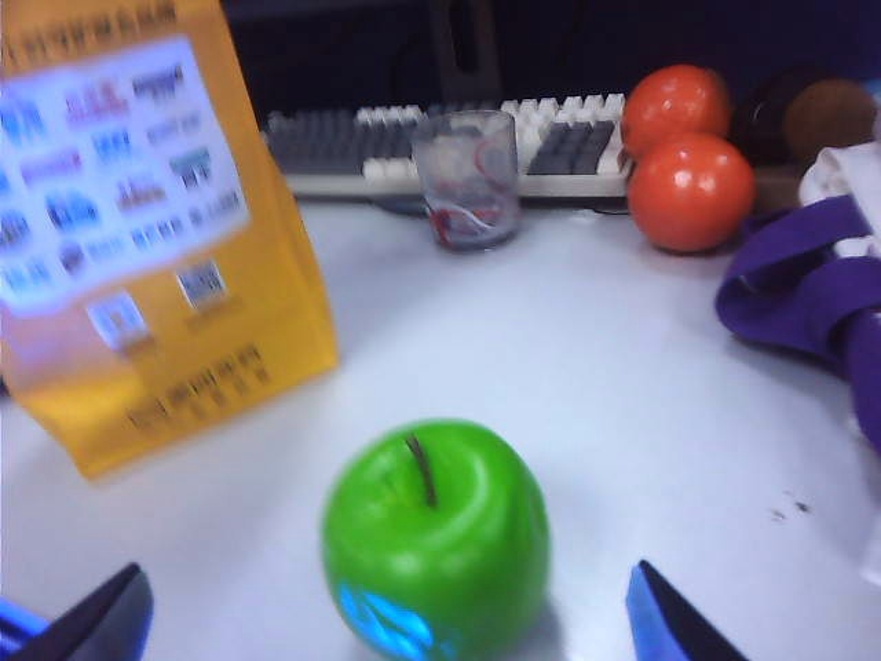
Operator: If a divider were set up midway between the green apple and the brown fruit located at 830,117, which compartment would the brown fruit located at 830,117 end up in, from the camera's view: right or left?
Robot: Right.
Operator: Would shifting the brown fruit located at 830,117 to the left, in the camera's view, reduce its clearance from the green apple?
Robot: Yes.
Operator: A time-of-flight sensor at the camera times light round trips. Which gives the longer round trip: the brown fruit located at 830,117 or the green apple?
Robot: The brown fruit.
